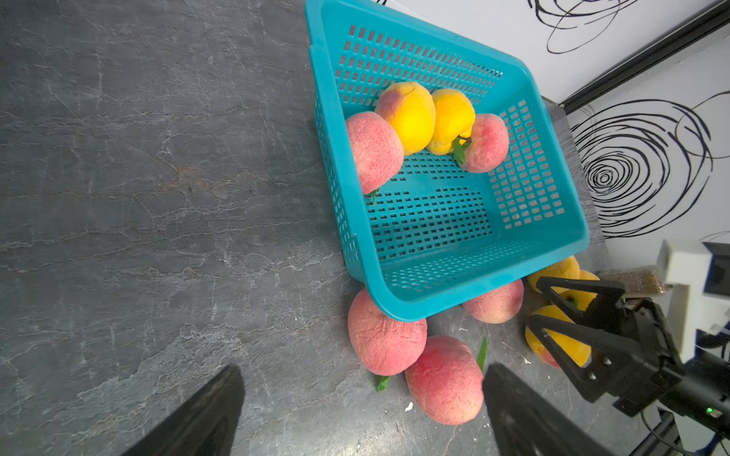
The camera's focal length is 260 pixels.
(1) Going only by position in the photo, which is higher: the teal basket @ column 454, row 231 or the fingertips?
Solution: the teal basket @ column 454, row 231
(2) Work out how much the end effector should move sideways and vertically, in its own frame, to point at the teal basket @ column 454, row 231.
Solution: right 13 cm, then down 8 cm
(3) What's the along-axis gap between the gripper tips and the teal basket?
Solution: 26 cm
